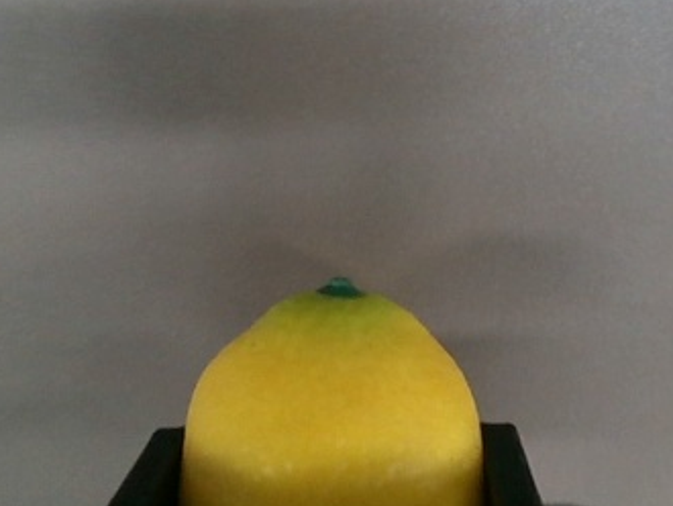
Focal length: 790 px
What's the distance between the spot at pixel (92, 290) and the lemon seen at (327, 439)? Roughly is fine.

approx. 87 mm

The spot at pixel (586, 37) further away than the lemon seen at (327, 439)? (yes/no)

yes

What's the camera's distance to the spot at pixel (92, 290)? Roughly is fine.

approx. 193 mm

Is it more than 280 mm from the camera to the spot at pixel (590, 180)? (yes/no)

no

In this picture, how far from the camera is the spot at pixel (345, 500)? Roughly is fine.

approx. 127 mm

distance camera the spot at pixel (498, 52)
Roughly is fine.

approx. 167 mm

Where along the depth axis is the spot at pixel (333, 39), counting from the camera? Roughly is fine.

approx. 169 mm

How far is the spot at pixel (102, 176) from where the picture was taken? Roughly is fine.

approx. 183 mm

